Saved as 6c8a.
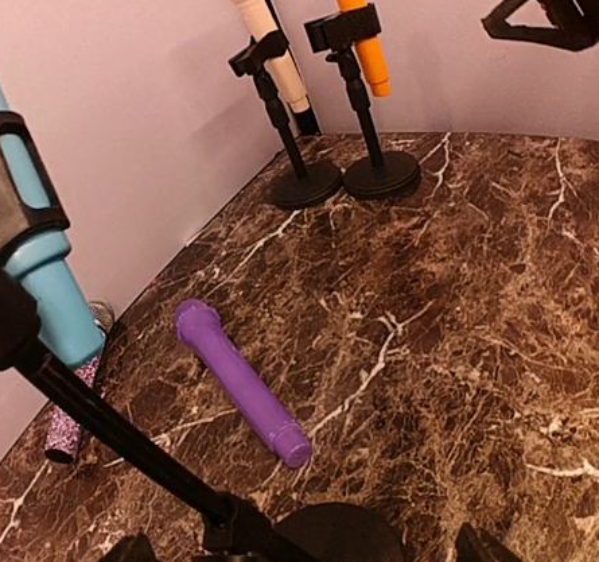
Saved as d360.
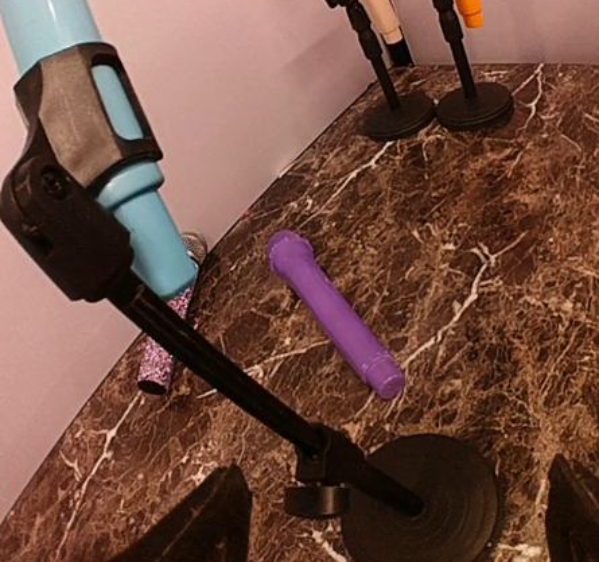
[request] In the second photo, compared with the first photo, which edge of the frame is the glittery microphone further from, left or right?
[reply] left
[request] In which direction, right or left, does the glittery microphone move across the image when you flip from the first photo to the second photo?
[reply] right
